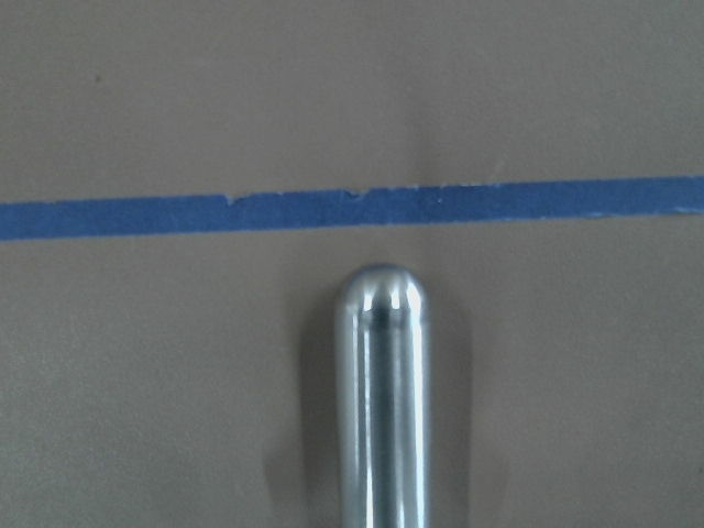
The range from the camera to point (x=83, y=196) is 131 mm.
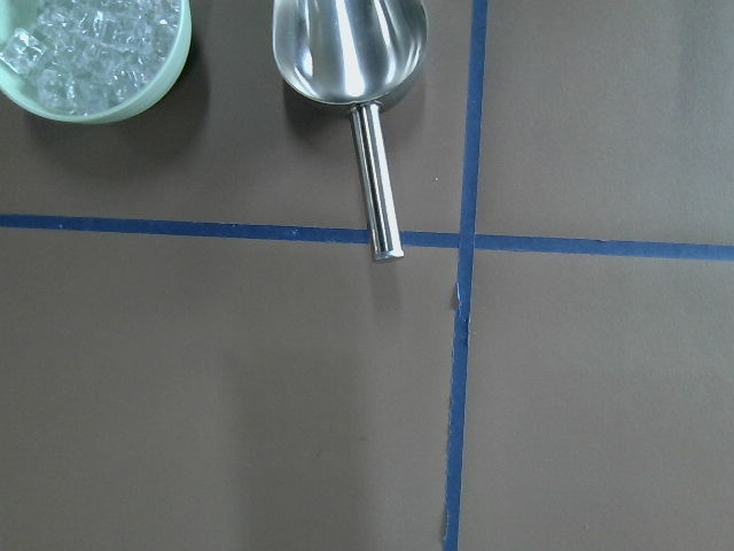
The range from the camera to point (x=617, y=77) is 353 mm.
